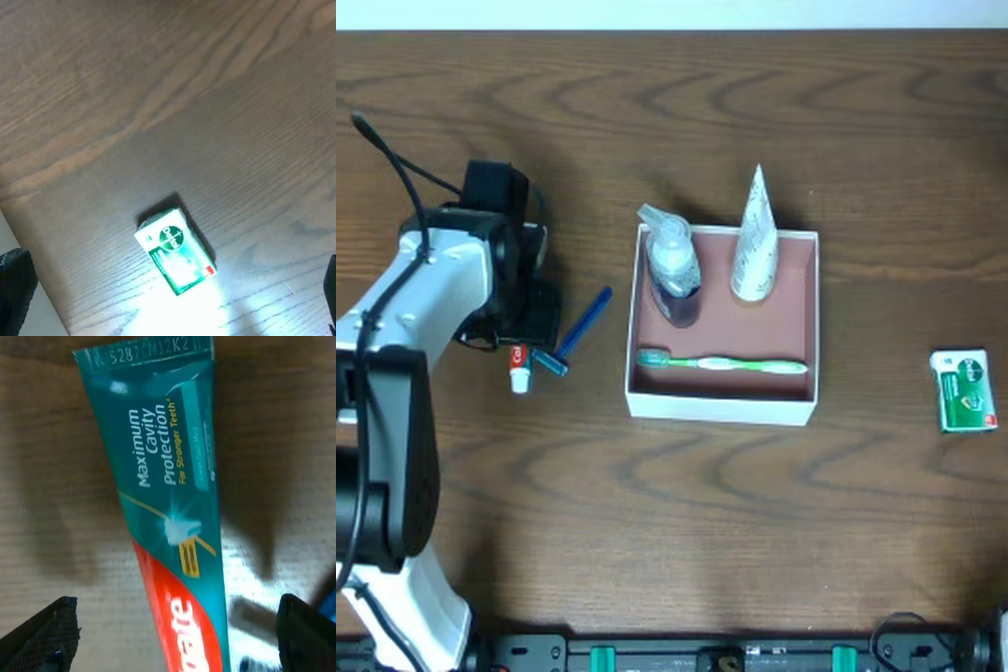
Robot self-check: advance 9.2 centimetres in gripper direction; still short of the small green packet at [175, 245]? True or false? true
